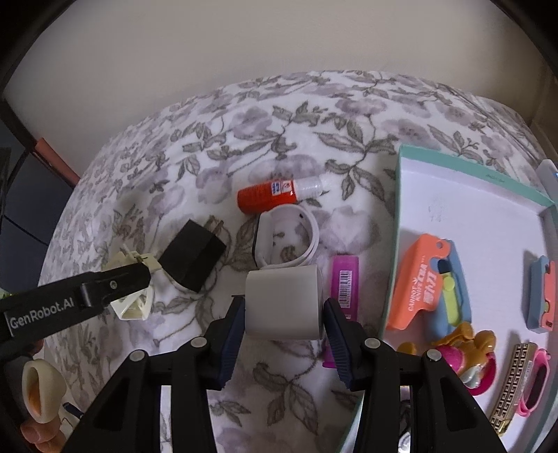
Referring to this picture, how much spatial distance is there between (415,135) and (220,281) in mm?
262

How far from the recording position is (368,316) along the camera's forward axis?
5.40 inches

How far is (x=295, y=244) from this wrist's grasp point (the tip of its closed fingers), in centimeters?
6.0

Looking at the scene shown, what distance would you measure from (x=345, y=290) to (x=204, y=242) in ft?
0.377

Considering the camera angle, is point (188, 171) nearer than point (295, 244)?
No

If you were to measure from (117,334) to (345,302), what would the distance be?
251mm

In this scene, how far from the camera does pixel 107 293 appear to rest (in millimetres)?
89

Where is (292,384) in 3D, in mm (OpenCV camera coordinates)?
(7, 99, 130)

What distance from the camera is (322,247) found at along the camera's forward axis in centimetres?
16.8

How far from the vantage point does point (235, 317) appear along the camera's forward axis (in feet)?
0.316

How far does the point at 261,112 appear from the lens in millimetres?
266

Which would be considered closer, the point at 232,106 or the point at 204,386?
the point at 204,386

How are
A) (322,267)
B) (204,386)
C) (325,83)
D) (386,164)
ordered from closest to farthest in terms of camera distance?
(204,386) → (322,267) → (386,164) → (325,83)

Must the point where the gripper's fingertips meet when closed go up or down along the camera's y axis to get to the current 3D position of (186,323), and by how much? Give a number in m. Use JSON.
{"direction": "down", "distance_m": 0.033}

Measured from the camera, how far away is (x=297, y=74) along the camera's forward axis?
314 mm

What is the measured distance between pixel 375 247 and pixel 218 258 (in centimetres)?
13.2

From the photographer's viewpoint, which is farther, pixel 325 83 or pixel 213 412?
pixel 325 83

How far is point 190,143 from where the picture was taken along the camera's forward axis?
0.937ft

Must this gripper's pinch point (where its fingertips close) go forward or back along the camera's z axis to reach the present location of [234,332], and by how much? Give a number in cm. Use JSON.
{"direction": "back", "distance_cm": 3.8}

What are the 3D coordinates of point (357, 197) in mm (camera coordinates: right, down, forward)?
(66, -43, 178)

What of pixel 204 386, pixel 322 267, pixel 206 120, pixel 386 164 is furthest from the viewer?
pixel 206 120

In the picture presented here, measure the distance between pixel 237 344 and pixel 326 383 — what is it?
0.078 meters

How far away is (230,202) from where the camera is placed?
21.1 centimetres

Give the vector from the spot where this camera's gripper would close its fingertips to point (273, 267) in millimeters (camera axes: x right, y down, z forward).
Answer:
(-7, -22, 12)

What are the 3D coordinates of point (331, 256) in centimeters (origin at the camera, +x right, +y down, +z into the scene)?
(3.8, 0.9, 16.2)

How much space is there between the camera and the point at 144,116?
473mm

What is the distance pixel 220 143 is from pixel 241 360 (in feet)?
0.860
